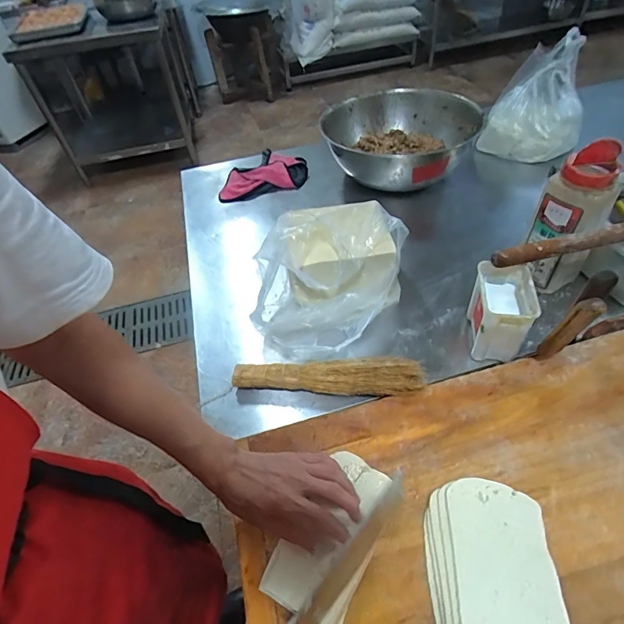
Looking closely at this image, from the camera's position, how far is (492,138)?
94.9 cm

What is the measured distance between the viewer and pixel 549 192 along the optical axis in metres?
0.557

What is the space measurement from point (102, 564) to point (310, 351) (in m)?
0.335

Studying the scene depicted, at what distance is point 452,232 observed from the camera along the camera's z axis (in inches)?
31.42

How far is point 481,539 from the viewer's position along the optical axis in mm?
371

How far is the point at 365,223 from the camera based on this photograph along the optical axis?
2.195 ft

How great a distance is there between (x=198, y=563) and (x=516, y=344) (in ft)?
1.676

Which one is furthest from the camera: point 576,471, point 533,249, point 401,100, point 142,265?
point 142,265

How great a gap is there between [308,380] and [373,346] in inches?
5.46

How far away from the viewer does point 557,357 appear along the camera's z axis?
0.539 metres

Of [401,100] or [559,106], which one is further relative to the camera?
[401,100]

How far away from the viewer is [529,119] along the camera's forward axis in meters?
0.868

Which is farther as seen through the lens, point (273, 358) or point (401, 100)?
point (401, 100)

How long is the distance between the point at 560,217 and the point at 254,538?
1.903ft

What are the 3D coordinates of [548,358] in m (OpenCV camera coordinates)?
(0.323, 0.064, 0.539)

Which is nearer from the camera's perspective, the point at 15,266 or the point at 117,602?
the point at 15,266

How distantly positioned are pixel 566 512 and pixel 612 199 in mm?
405

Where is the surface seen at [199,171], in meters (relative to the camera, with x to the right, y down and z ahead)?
(-0.305, -0.380, 1.069)

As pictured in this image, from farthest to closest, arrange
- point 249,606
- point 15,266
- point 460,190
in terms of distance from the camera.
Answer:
point 460,190 > point 249,606 > point 15,266

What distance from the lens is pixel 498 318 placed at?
1.638 ft

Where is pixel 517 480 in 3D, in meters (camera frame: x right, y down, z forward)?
(0.229, 0.188, 0.439)

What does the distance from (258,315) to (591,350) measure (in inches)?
18.65

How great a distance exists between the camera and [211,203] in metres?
0.965
